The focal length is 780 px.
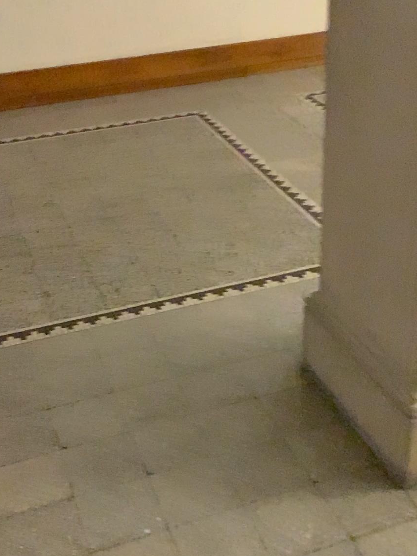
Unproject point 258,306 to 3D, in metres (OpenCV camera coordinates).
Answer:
(0.18, 0.10, 2.81)

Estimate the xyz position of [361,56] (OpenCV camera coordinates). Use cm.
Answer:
(36, -52, 187)

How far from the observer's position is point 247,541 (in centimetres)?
184

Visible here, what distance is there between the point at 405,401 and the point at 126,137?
2938mm

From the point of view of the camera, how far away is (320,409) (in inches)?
89.9

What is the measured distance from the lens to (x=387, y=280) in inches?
76.7

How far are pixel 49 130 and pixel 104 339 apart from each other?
233cm

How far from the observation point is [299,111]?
15.3ft

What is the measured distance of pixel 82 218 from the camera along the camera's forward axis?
355cm

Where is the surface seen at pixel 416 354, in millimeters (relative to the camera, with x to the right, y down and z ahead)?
(489, 179, 1816)

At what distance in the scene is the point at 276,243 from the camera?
324 cm

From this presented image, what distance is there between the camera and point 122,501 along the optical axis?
6.50 ft

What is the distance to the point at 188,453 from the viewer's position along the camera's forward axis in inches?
83.8

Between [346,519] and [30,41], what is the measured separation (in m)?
3.96

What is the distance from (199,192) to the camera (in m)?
3.74

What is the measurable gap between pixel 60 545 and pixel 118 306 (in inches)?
44.4
